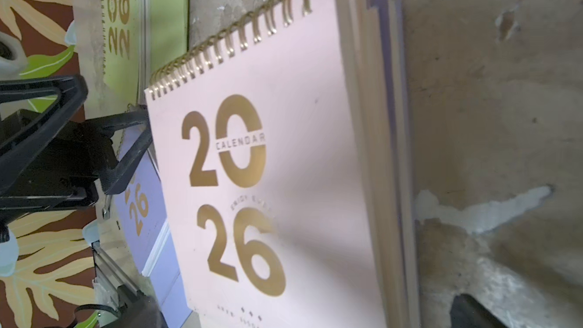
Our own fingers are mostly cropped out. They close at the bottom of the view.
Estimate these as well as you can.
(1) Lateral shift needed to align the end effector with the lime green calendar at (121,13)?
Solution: 20.6 centimetres to the left
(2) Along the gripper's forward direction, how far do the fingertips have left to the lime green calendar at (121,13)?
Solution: 29.0 centimetres
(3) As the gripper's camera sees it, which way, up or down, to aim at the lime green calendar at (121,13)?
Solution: up
